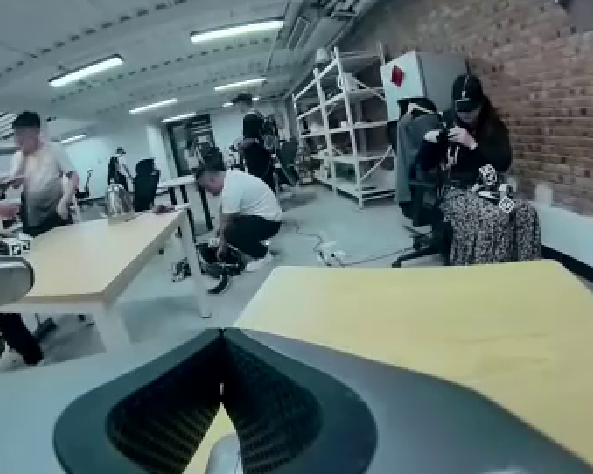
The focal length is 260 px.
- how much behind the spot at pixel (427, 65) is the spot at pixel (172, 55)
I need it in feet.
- 5.7 feet.
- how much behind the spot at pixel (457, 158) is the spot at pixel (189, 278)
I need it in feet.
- 2.2 feet.
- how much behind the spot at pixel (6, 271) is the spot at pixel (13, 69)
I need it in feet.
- 5.5 feet.
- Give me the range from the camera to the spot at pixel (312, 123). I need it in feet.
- 16.7 feet.
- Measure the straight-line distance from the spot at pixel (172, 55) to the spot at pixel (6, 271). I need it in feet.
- 16.3 feet.
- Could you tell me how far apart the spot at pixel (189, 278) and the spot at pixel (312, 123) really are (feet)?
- 13.7 feet.
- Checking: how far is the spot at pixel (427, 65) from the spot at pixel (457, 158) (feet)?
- 2.8 feet.
